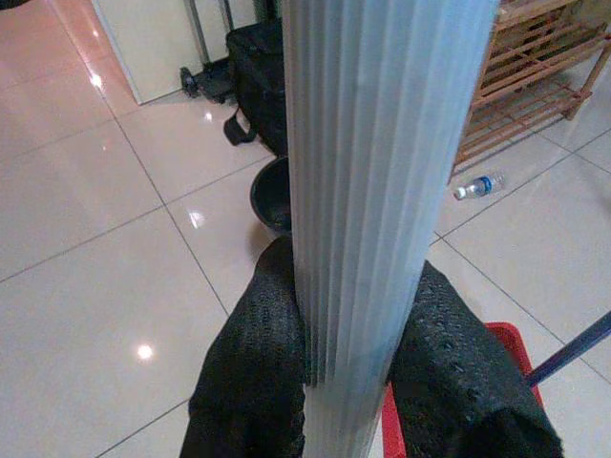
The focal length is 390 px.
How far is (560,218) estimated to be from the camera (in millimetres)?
978

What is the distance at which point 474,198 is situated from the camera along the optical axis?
1.039m

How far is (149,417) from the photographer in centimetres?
76.9

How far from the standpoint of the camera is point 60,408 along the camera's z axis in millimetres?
786

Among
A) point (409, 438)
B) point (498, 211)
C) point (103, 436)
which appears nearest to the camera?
point (409, 438)

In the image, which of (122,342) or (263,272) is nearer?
(263,272)

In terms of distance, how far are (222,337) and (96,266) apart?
104.6 centimetres

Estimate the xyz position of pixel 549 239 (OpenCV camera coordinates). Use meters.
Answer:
(0.590, 0.026, 0.945)

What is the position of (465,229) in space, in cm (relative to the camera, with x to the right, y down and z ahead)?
(39.9, 0.3, 98.4)

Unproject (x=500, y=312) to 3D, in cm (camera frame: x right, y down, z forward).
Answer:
(42.3, 18.5, 85.0)

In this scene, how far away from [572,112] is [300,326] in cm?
142.5

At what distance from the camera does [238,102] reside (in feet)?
4.171

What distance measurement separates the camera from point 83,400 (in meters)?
0.792

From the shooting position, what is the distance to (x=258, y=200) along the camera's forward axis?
0.789 m

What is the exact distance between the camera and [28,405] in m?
0.793

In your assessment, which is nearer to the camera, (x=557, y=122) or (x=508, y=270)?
(x=508, y=270)

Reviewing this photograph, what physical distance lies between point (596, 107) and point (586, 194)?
16.10 inches

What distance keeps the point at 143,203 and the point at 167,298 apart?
0.326 m

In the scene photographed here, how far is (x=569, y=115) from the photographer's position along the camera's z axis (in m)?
1.196

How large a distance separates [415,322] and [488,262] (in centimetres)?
95.1

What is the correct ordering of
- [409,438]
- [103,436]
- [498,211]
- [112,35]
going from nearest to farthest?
[409,438]
[103,436]
[498,211]
[112,35]

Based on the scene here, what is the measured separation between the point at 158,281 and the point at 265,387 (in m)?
0.953

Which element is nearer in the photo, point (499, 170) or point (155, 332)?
point (155, 332)
